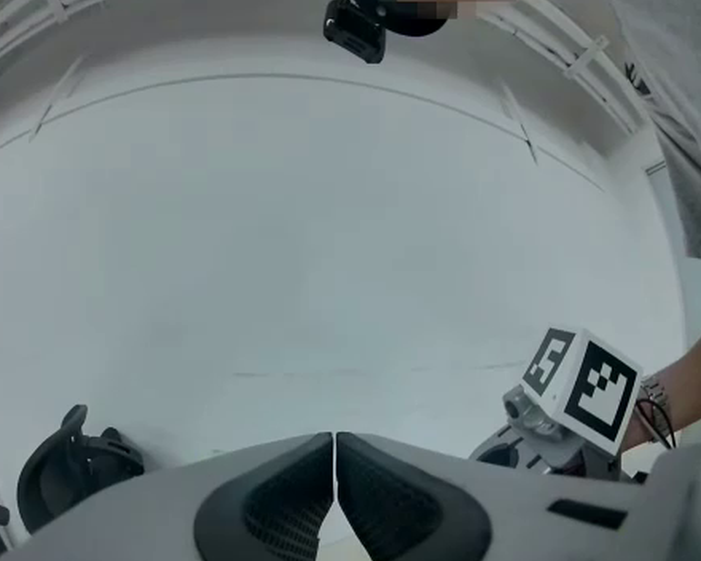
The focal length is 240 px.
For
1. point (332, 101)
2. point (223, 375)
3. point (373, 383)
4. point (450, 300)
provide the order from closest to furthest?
point (223, 375) < point (373, 383) < point (450, 300) < point (332, 101)

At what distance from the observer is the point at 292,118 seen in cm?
73.1

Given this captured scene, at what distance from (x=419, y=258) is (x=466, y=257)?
0.17 meters

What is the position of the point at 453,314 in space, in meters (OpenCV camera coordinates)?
(0.305, 0.095, 0.682)

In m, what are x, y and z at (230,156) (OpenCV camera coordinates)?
(-0.352, -0.384, 0.650)

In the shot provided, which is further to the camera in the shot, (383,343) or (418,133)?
(418,133)

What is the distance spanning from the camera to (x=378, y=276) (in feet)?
2.15

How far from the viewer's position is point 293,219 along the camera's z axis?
2.108 feet

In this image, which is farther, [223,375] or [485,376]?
[485,376]

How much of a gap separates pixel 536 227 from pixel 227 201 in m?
1.13

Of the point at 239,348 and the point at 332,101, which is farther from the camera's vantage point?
the point at 332,101

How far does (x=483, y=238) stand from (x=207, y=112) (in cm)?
102.9

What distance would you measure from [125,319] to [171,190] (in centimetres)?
39.0

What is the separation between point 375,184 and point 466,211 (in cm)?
32.6

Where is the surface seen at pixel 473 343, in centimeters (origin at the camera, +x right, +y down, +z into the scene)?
(37.9, 18.2, 67.7)

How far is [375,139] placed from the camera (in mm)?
778

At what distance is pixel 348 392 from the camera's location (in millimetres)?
561

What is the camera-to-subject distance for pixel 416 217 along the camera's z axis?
733mm

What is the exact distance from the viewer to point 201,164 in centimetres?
62.5

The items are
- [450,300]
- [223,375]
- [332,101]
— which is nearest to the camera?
[223,375]

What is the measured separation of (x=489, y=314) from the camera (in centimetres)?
71.4

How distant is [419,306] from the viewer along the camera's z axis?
0.66 m

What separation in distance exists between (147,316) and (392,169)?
0.83 metres
